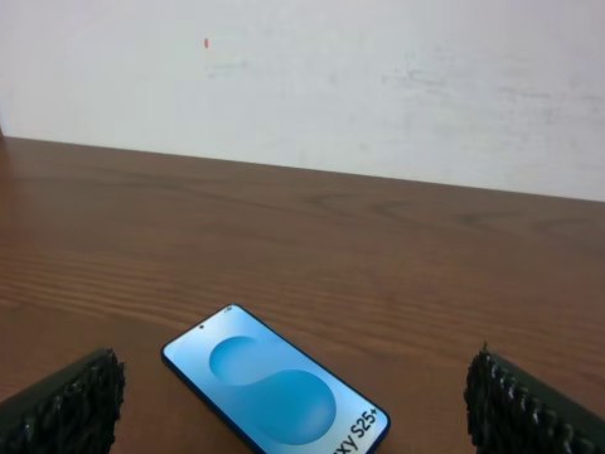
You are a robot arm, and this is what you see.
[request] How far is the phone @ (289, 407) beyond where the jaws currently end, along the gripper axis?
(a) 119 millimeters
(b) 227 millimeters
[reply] a
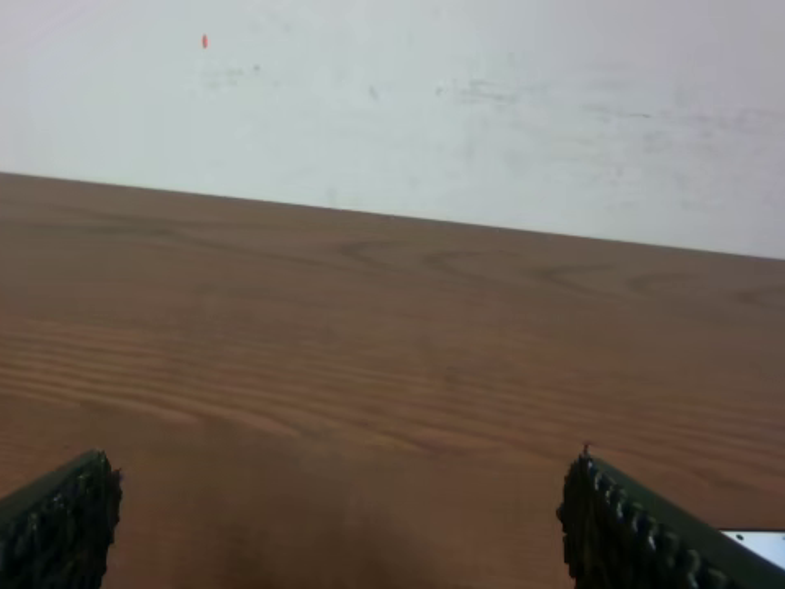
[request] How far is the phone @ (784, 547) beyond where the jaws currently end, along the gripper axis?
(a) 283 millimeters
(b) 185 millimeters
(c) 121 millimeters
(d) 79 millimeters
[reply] c
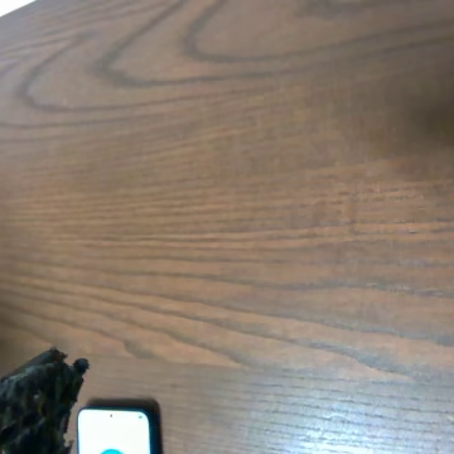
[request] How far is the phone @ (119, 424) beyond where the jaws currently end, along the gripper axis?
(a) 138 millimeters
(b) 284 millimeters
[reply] a
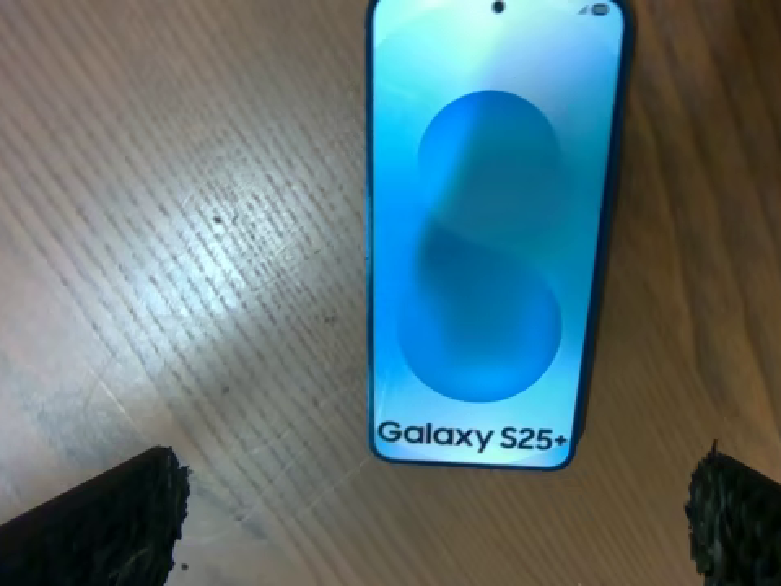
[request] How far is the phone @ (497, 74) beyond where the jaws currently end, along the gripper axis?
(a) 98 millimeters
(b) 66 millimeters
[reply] a
